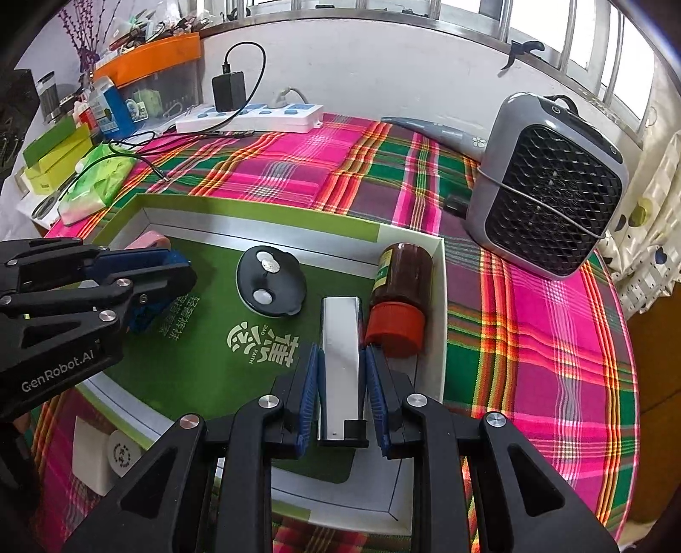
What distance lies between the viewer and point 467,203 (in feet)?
0.704

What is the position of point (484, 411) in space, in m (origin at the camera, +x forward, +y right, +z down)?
(0.115, 0.079, 0.068)

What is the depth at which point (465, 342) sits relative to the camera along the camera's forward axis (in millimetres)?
140

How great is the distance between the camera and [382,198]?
21.2cm

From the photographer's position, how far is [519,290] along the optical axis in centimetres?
16.5

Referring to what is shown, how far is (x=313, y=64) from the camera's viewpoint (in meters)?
0.394

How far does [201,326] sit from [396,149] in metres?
0.292

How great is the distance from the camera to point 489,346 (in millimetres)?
138

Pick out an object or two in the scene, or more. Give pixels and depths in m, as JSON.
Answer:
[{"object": "clip", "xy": [149, 240], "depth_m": 0.147}, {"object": "heater", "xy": [549, 186], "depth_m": 0.120}, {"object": "disc", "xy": [270, 286], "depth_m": 0.134}, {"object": "cloth", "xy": [532, 319], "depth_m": 0.150}, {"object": "bottle", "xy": [402, 280], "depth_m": 0.126}, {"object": "silver bar", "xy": [341, 357], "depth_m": 0.122}]

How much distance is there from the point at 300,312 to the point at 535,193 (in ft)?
0.556

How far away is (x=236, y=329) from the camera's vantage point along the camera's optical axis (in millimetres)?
136

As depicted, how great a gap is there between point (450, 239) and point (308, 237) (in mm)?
112

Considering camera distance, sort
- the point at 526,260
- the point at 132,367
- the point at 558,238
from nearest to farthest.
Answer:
the point at 132,367 < the point at 558,238 < the point at 526,260

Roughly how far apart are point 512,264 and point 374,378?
16.8cm

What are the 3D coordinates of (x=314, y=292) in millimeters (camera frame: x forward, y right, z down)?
(153, -14, 4)

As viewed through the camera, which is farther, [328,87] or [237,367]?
[328,87]

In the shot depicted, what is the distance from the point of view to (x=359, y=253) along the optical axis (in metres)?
0.163

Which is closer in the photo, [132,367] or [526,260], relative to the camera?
[132,367]
